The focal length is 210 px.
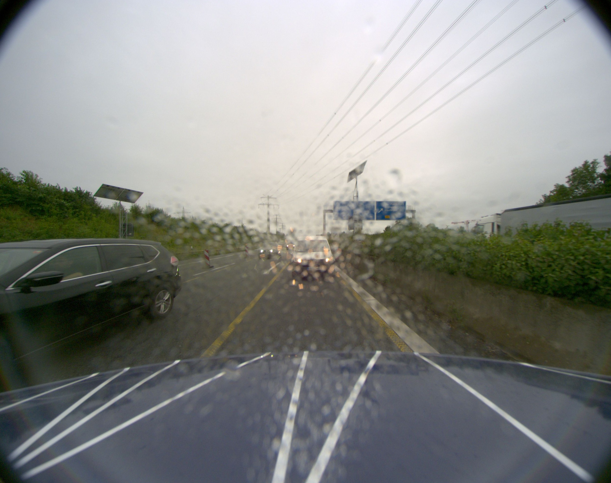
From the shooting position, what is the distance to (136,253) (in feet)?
13.6

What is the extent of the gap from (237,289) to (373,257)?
17.6 ft

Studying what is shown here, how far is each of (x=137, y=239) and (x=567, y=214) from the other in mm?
34710

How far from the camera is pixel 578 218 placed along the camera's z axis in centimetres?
1174

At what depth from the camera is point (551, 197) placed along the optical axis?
27.5 metres

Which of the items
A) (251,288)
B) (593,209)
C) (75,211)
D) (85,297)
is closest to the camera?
(85,297)

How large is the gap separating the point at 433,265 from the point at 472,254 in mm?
809

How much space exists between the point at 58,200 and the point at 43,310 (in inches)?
999

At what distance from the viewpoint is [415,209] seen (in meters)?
47.6

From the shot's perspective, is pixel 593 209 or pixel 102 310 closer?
pixel 102 310

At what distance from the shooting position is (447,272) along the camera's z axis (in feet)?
13.6

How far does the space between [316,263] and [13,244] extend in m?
18.9

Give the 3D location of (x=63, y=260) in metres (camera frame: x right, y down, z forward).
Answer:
(-3.25, 0.22, 2.87)

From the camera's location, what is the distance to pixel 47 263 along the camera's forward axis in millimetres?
2784

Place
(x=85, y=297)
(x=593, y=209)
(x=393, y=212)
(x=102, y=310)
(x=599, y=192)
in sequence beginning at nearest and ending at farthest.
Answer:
(x=85, y=297) → (x=102, y=310) → (x=593, y=209) → (x=599, y=192) → (x=393, y=212)

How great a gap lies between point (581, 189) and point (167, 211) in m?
55.7

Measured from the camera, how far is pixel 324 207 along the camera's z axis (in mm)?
48475

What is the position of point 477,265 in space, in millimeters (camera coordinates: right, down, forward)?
(2825, 365, 3556)

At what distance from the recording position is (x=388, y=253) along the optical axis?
24.8ft

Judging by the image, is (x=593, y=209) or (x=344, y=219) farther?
(x=344, y=219)

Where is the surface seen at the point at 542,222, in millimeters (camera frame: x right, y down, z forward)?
(14865, -1364, 13553)

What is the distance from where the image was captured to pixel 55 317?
103 inches
